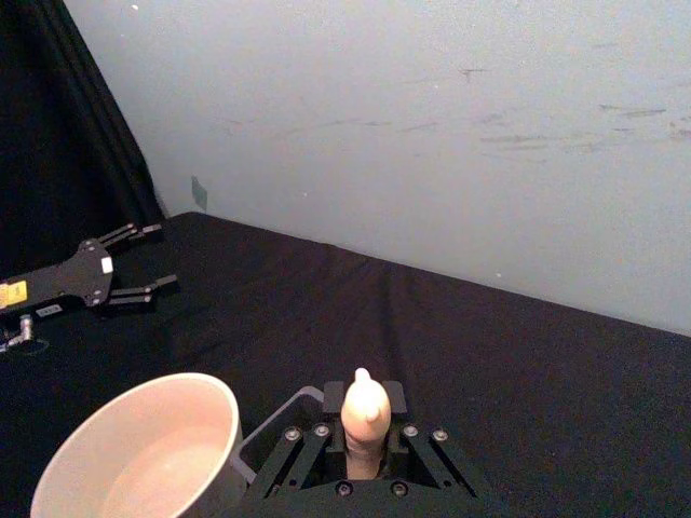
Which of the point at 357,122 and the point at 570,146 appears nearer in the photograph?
the point at 570,146

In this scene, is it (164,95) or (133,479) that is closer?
(133,479)

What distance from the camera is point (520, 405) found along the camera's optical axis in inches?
12.65

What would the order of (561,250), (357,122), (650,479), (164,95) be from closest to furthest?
1. (650,479)
2. (561,250)
3. (357,122)
4. (164,95)

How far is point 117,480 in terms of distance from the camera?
309mm

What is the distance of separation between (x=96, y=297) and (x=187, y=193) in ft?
1.84

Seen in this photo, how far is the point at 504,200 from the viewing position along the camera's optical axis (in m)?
0.40

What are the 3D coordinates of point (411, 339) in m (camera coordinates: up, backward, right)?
(-0.077, -0.409, 0.066)

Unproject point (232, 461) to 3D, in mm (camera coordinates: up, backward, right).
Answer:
(-89, -185, -48)

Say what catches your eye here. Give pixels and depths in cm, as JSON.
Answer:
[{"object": "cup", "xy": [140, 453], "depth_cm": 32.6}]

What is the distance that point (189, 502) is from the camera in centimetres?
23.3

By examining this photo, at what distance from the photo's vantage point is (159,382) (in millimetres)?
329

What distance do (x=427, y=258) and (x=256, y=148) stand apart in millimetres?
311

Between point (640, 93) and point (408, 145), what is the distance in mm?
206

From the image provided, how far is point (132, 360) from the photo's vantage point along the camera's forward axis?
48.1 centimetres

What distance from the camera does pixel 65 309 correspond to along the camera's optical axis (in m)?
0.38

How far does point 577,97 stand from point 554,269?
15.8 centimetres

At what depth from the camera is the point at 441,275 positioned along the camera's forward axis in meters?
0.49
